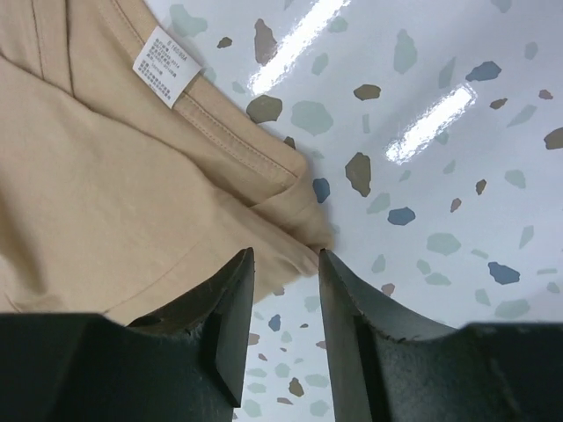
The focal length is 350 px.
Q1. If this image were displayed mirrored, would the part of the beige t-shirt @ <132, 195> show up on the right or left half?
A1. right

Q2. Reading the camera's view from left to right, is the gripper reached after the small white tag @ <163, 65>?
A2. yes

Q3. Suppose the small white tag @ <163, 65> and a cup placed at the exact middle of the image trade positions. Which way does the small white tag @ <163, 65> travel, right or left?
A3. right

